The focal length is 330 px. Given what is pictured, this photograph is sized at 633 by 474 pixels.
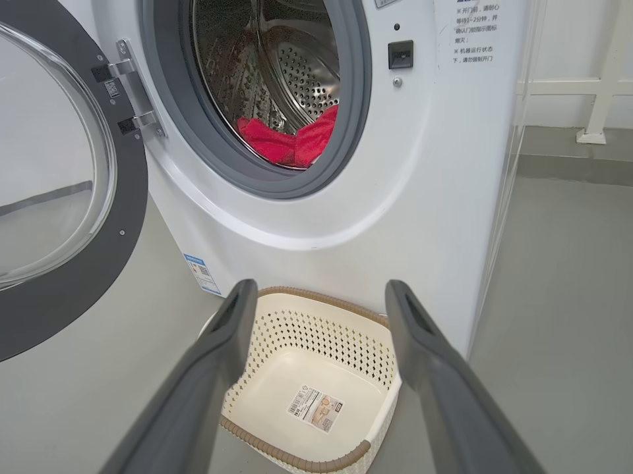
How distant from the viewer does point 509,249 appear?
0.766 meters

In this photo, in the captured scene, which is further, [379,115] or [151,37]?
[151,37]

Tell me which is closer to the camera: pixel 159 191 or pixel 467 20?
pixel 467 20

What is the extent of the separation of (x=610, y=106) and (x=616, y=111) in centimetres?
2.8

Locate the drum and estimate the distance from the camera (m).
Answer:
(297, 72), 0.786 m

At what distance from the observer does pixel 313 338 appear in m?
0.586

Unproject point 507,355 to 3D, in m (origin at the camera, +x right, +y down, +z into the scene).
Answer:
(0.330, 0.205, 0.539)

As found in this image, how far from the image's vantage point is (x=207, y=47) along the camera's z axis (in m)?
0.590

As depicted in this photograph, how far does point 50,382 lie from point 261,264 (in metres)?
0.560

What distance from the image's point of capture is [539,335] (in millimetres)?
562

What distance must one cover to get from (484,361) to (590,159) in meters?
0.766

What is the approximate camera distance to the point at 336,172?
0.418m

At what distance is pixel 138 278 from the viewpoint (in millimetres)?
953

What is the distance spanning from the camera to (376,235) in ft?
1.329

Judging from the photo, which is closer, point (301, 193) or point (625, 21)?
point (301, 193)

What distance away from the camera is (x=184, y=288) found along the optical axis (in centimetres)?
87.0

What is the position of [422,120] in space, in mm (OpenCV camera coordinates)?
(102, -110, 317)

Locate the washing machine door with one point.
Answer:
(20, 315)

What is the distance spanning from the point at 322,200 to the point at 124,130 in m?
0.325
